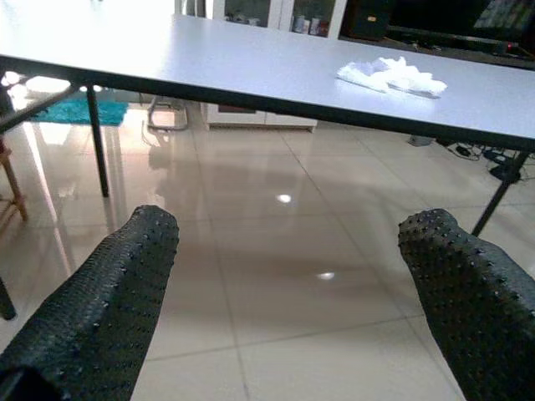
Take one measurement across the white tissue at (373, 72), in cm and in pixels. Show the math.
True size ≈ 16.0 cm
Opposite edges: (339, 70), (431, 78)
Size in pixels = √((431 − 339)² + (78 − 70)²) = 92 px
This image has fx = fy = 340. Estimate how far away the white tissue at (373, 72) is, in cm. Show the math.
Depth = focal length × true size ÷ size in pixels = 340 × 16.0 ÷ 92 = 59.1 cm
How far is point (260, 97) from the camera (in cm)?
44.4
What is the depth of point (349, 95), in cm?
50.1
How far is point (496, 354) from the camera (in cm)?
6.7
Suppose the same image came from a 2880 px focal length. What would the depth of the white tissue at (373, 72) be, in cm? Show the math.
Depth = focal length × true size ÷ size in pixels = 2880 × 16.0 ÷ 92 = 500.9 cm
